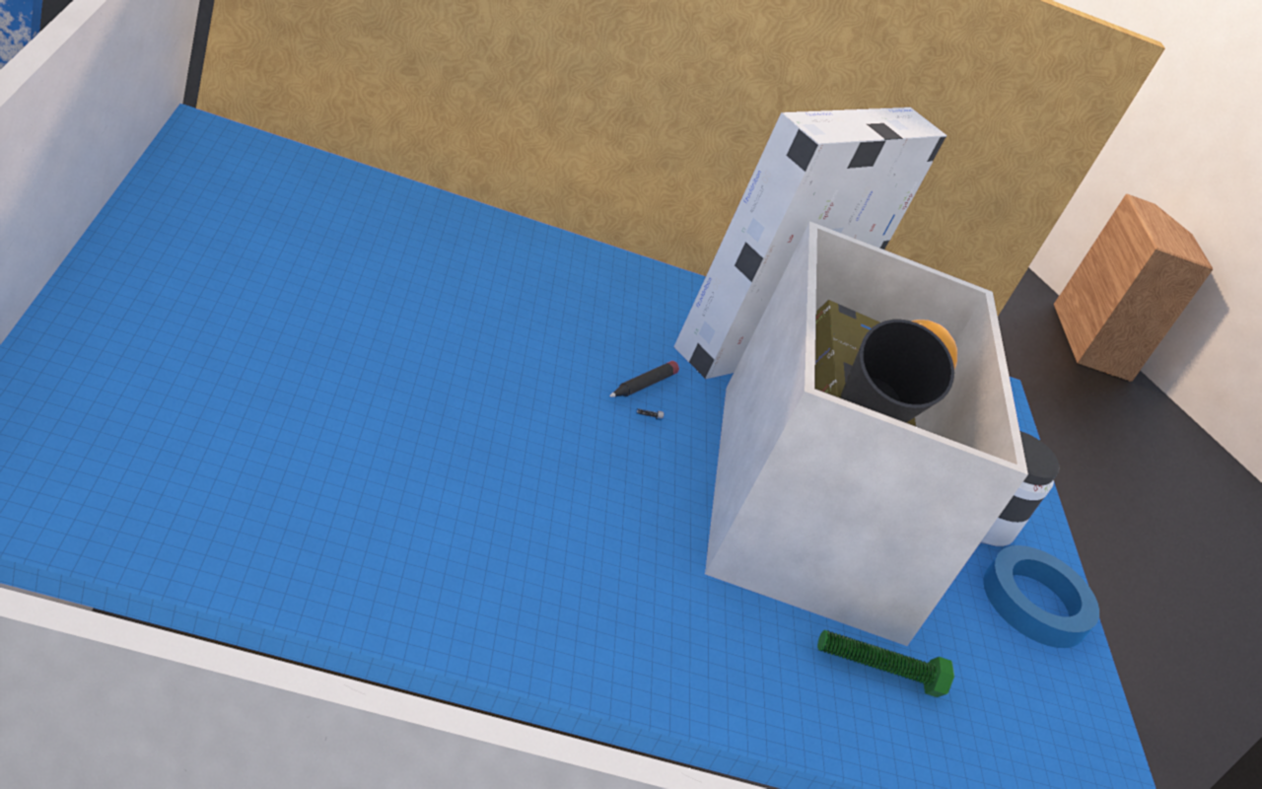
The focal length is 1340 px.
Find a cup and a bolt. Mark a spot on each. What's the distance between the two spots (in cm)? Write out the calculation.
Cup: at (899, 370), depth ≈ 122.8 cm
Bolt: at (891, 662), depth ≈ 117.4 cm
Offset across the image ≈ 25.8 cm
Depth offset = 122.8 − 117.4 = 5.4 cm
Distance = √(offset across the image² + depth offset²) = √(25.8² + 5.4²) = 26.4 cm
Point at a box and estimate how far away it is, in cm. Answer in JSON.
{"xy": [794, 189], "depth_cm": 131.5}
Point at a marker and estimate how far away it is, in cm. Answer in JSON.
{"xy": [646, 380], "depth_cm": 139.0}
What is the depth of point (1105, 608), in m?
2.86
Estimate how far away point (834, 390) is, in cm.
124.4
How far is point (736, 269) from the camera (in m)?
1.39
